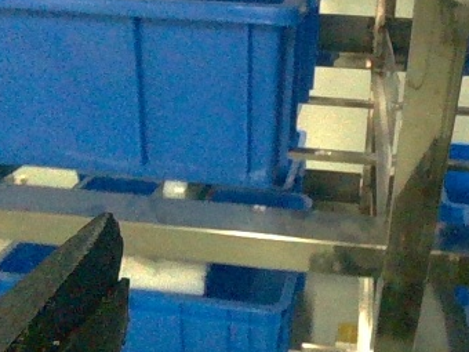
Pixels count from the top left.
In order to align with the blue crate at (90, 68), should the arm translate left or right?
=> Pretty sure it's left.
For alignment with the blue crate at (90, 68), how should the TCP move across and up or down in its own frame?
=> You'd move 196 mm to the left and 149 mm down.
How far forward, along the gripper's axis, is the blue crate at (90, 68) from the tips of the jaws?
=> 368 mm or so.
